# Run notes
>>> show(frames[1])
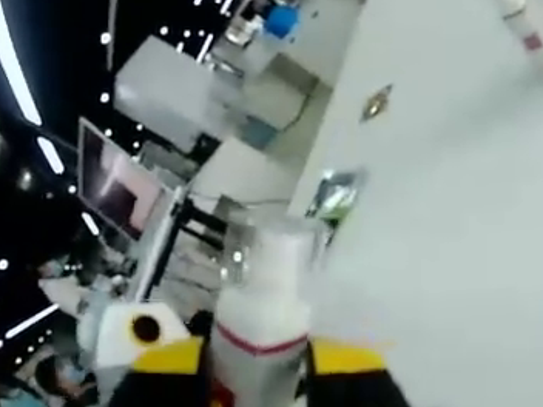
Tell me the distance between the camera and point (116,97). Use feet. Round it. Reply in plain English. From the viewpoint of this photo, point (116,97) is 15 ft away.
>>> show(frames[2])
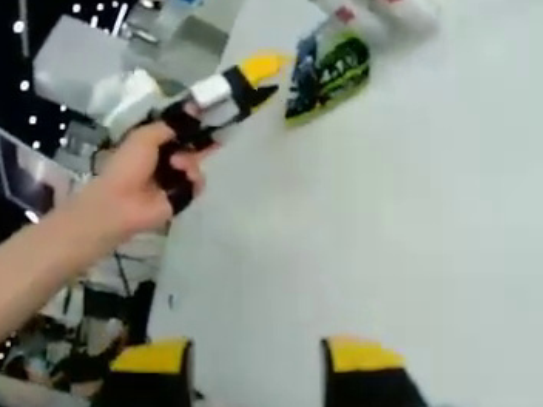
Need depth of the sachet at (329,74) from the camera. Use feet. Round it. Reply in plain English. The sachet at (329,74) is at a depth of 1 ft.
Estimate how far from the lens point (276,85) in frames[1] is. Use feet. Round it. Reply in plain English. The camera depth at point (276,85) in frames[1] is 12 ft.
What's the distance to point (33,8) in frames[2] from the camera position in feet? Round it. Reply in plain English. Point (33,8) in frames[2] lies at roughly 9 ft from the camera.
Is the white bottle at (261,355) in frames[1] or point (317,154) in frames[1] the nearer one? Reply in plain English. Of point (317,154) in frames[1] and the white bottle at (261,355) in frames[1], the one nearer the lens is the white bottle at (261,355) in frames[1].
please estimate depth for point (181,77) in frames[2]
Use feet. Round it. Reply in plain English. Point (181,77) in frames[2] lies at roughly 11 ft from the camera.
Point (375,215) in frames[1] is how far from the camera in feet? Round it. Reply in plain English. Along the camera's viewing axis, point (375,215) in frames[1] is 1 ft out.
